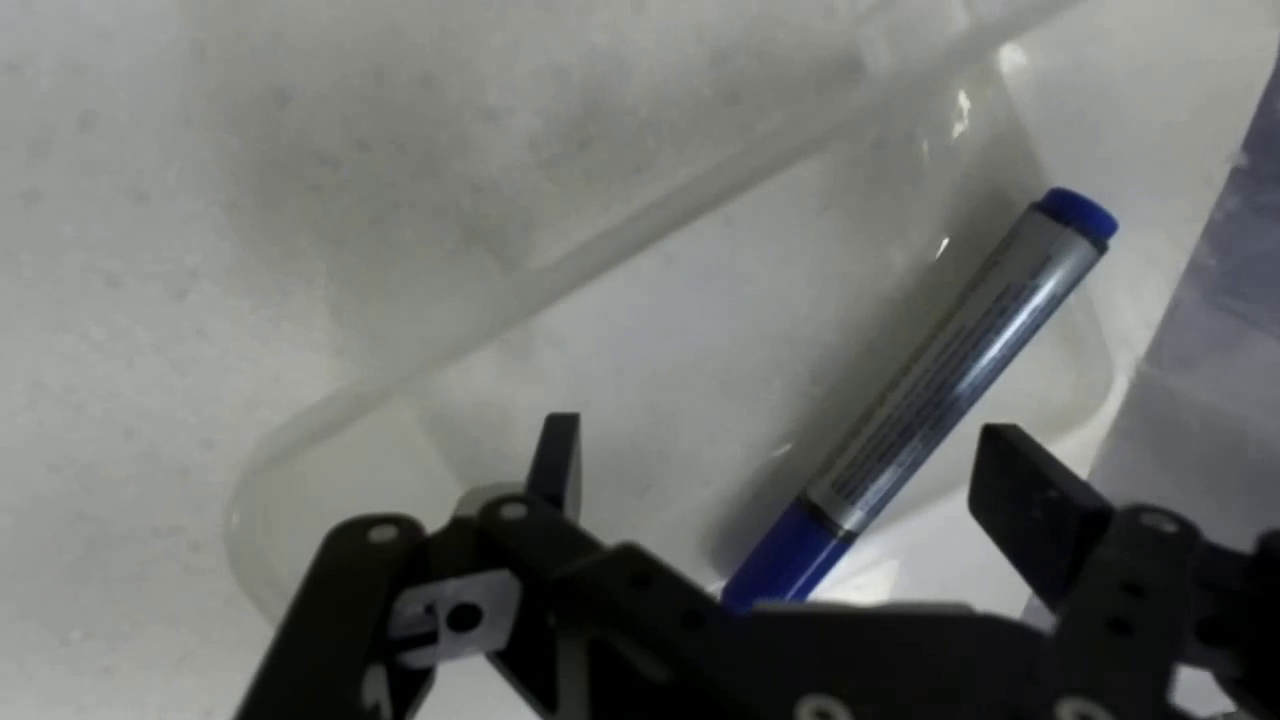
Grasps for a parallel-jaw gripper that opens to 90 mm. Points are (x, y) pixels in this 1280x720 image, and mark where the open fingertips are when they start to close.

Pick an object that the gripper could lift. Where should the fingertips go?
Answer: [[831, 382], [957, 455]]

